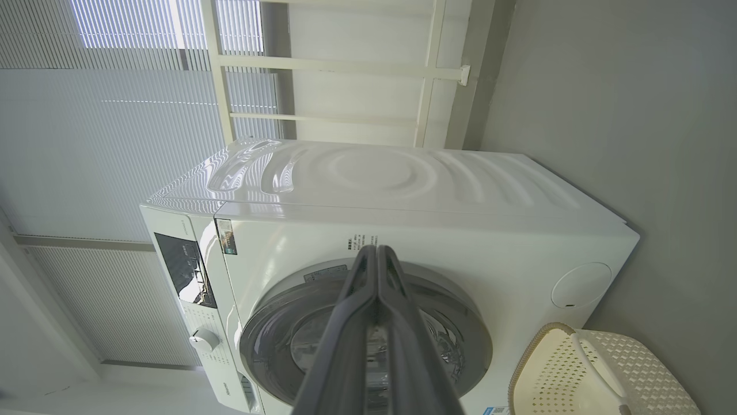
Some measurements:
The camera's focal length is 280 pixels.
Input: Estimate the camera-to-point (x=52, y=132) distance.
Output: Its depth is about 122.7 centimeters.
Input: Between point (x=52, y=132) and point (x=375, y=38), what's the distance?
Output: It's about 151.1 centimeters.
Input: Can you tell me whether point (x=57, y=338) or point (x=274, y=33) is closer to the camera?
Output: The nearer one is point (x=274, y=33).
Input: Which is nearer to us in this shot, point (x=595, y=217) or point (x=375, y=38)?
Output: Point (x=595, y=217) is closer to the camera.
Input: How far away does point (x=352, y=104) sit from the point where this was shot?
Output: Estimated at 106.8 centimeters.
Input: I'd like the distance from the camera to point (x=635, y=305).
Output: It's roughly 41.5 centimeters from the lens.
